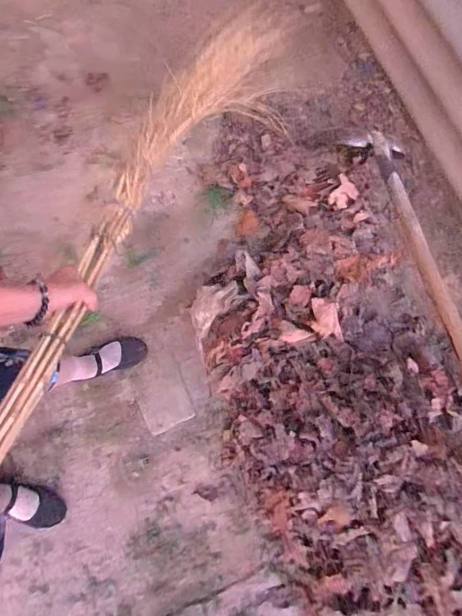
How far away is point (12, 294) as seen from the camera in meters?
0.465

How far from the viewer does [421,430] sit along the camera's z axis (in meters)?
0.931

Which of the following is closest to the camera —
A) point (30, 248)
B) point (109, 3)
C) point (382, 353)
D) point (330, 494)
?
point (330, 494)

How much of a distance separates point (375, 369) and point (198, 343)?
1.575ft

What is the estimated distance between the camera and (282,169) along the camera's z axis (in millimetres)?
1161

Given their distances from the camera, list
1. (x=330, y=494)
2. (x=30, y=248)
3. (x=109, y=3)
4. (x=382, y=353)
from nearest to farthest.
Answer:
(x=330, y=494)
(x=382, y=353)
(x=30, y=248)
(x=109, y=3)

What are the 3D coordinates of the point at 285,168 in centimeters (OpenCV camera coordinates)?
(18.0, -46.8, 115.5)

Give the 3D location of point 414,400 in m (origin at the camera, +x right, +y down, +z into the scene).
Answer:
(0.444, 0.209, 0.971)

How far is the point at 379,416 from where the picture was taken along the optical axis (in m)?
0.910

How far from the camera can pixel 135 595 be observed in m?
1.147

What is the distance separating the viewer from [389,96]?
4.167ft

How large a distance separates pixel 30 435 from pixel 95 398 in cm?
20.9

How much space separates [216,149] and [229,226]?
0.906ft

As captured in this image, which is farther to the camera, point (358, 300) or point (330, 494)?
point (358, 300)

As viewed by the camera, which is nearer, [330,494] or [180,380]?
[330,494]

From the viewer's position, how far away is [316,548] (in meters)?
1.081

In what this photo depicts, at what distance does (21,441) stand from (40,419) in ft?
0.248

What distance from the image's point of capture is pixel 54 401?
1158 millimetres

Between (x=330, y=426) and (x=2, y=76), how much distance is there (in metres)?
1.608

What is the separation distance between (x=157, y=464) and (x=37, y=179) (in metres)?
0.990

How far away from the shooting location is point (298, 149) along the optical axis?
1.145 metres

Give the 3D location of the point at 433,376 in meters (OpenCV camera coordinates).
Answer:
(0.523, 0.161, 1.031)

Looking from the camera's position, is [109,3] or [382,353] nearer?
[382,353]
